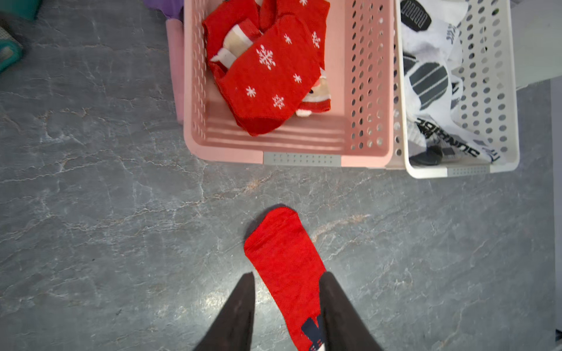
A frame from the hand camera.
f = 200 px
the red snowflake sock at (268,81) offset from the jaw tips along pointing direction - 18.7 cm
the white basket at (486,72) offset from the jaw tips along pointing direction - 27.7 cm
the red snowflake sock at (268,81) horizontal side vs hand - left
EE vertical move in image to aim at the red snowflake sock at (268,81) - up
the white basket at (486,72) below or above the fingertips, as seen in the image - above
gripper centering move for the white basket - right by 31.7 cm, up by 8.1 cm
